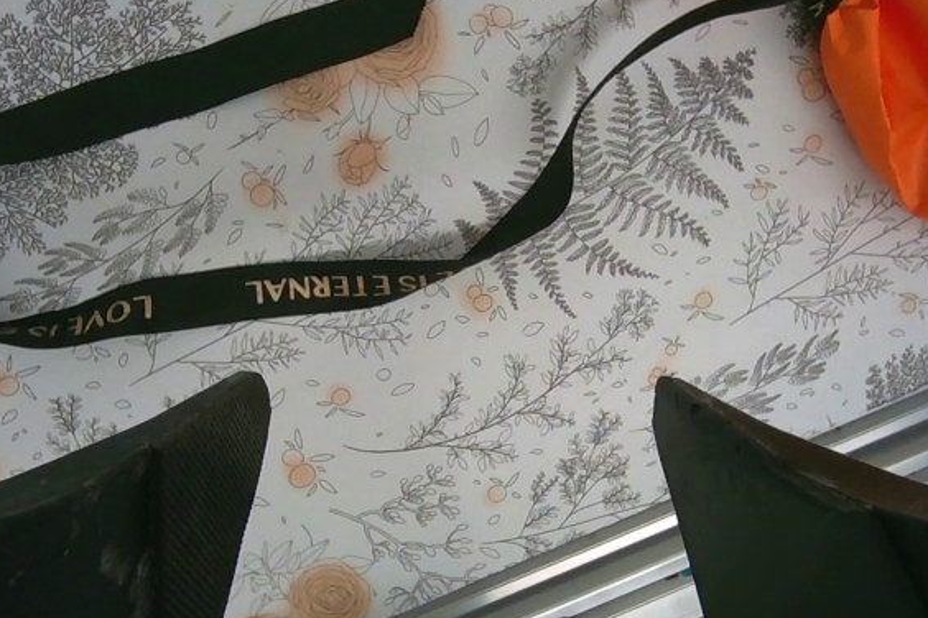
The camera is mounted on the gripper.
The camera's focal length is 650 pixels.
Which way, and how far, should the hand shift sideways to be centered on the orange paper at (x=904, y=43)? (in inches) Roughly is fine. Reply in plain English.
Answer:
Centering the tool tip on the orange paper at (x=904, y=43) calls for a sideways translation of 7in to the right.
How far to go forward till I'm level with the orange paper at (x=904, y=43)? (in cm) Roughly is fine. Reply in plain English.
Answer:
The forward offset of the orange paper at (x=904, y=43) from the gripper's fingertips along the approach axis is 17cm.
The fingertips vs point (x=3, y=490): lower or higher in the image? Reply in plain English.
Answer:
The fingertips are higher in the image.
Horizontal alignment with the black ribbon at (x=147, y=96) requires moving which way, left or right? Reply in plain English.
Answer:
Aligning the TCP with the black ribbon at (x=147, y=96) requires a shift to the left.
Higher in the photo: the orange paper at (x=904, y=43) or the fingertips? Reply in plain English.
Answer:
In the photo, the orange paper at (x=904, y=43) appears higher than the fingertips.
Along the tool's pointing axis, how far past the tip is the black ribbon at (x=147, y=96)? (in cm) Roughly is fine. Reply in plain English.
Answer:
The gripper's remaining advance to be level with the black ribbon at (x=147, y=96) is 16cm.
